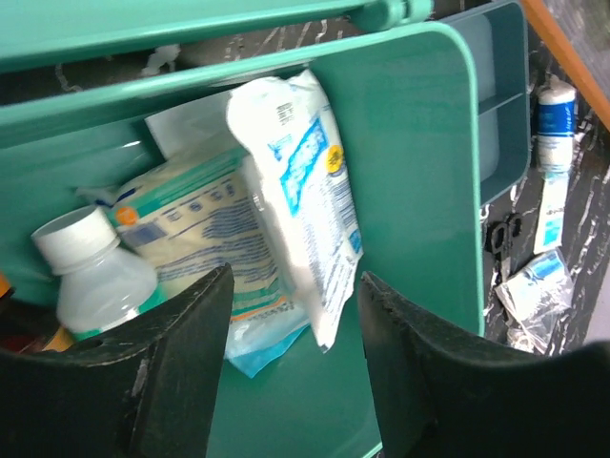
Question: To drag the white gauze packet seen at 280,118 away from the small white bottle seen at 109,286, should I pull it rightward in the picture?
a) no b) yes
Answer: b

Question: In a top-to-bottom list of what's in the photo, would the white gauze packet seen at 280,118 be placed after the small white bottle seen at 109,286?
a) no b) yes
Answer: a

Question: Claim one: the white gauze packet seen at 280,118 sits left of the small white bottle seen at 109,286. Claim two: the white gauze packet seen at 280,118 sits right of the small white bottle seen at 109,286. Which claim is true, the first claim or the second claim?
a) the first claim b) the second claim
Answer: b

